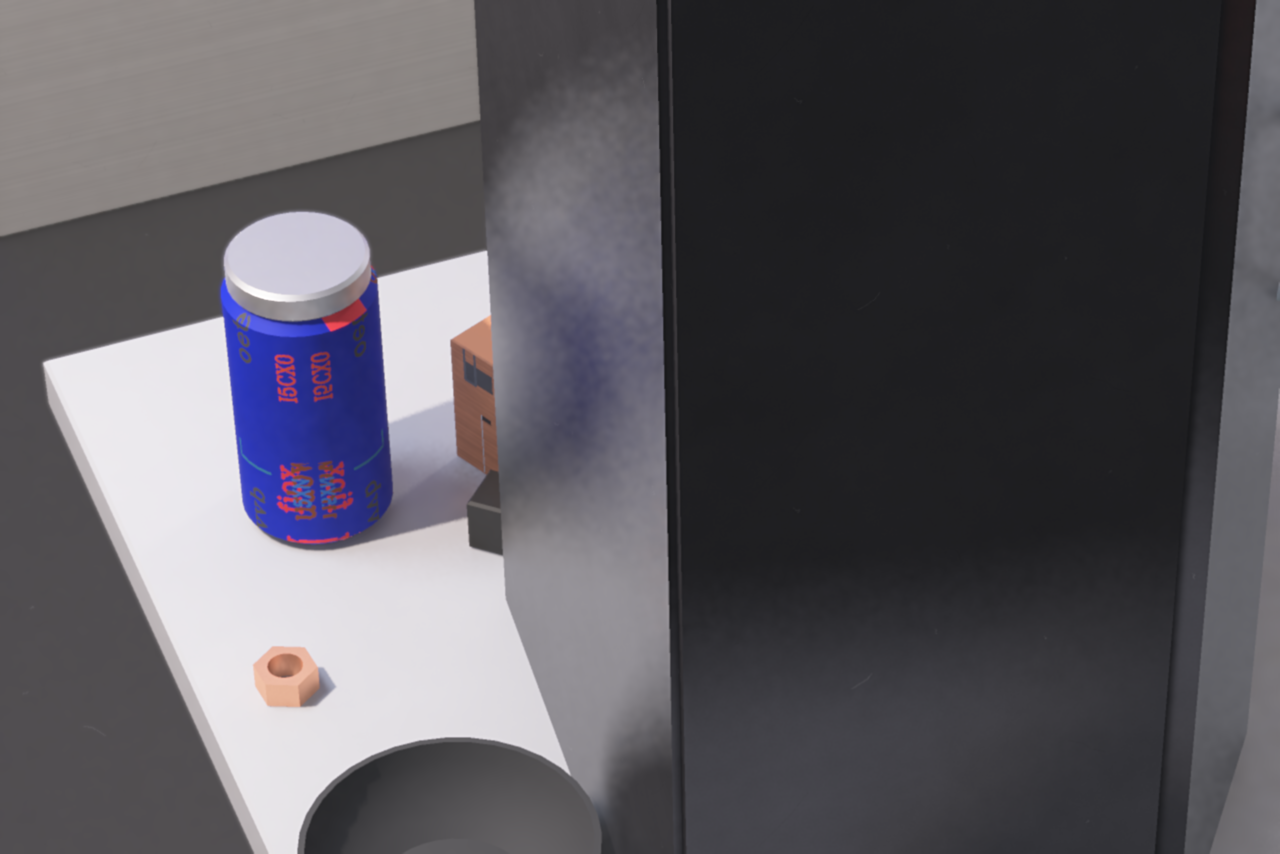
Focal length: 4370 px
**i need the depth for the nut at column 285, row 666
A) 3.0m B) 2.0m**
B

**Quick one: depth of the jar at column 307, row 377?
A) 3.3m B) 2.0m**
B

**Along the viewing direction, how far away is the point at column 546, row 332?
A) 0.8m B) 1.8m**
B

